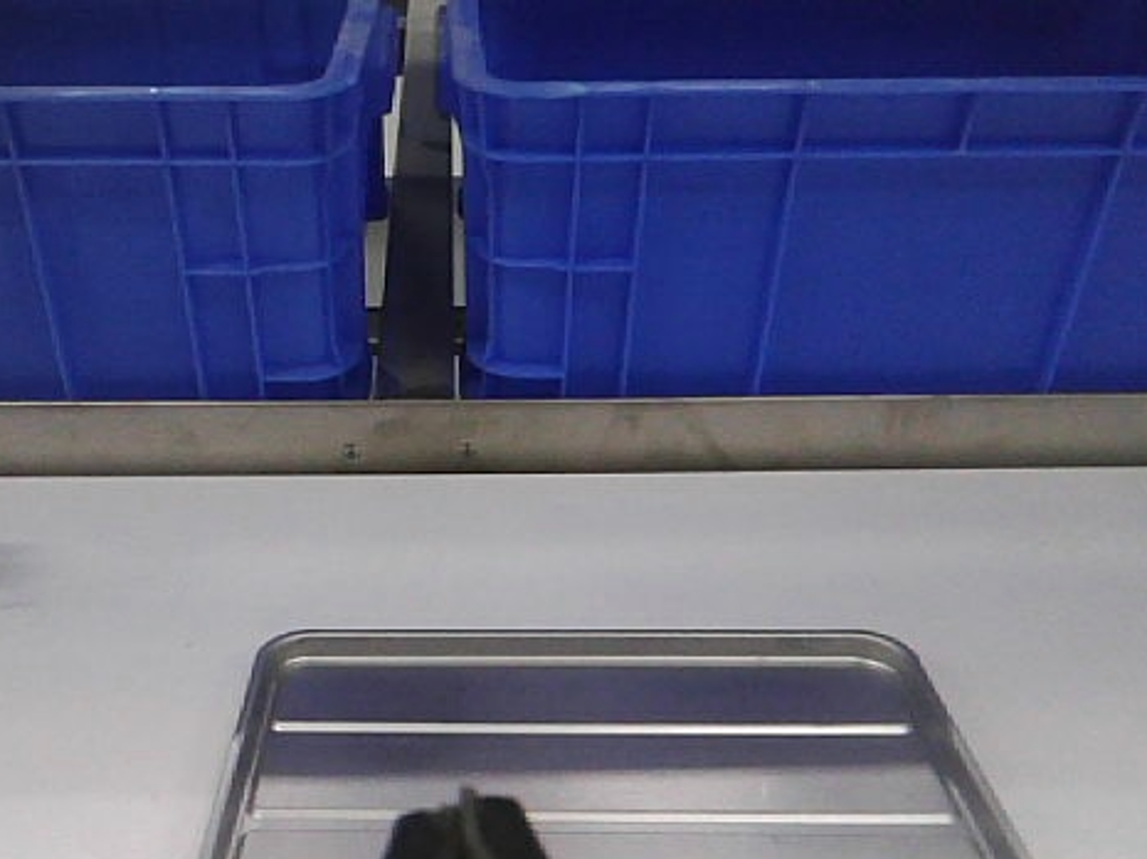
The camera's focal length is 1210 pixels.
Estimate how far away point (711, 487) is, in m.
0.578
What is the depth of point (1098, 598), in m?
0.488
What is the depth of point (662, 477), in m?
0.586
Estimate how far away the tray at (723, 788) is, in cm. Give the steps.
Physical size ≈ 23.9 cm
Edges: (223, 788), (987, 788)
Apparent size = 987 − 223 = 764 px
Depth = focal length × physical size / apparent size = 1210 × 23.9 / 764 = 37.9 cm
